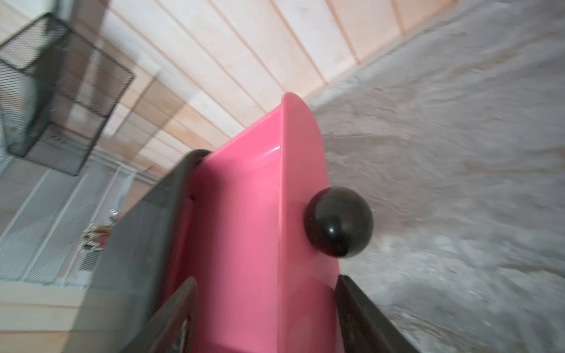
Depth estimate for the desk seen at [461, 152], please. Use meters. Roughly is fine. 0.21 m.
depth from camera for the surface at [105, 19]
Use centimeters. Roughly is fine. 34 cm.
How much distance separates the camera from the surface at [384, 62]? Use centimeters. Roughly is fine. 32 cm.
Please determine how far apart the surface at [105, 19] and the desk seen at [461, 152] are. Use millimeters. 565 mm.
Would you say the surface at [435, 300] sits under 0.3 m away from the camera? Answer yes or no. Yes.
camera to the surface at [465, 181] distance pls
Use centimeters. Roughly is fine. 20 cm.
